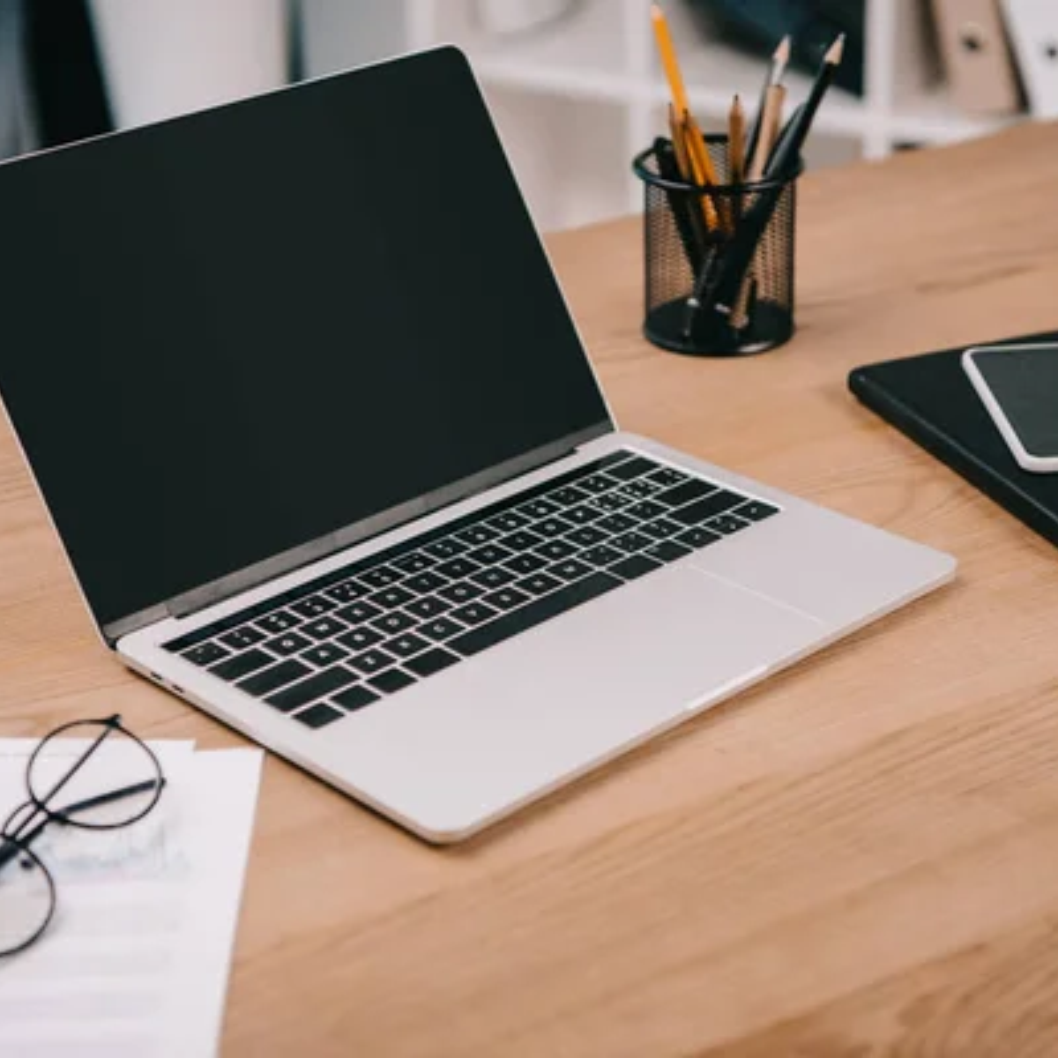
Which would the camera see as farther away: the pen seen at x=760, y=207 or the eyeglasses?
The pen.

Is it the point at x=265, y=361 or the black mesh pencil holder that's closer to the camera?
The point at x=265, y=361.

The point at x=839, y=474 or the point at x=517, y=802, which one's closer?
The point at x=517, y=802.

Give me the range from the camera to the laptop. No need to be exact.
1.2 m.

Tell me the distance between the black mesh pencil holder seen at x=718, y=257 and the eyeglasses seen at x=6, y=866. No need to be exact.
0.5 m.

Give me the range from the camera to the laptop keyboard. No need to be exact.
1.2 m.

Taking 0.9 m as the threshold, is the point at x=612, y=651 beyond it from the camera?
Yes.

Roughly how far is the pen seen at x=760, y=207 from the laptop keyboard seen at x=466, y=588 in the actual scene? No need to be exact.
0.3 m.

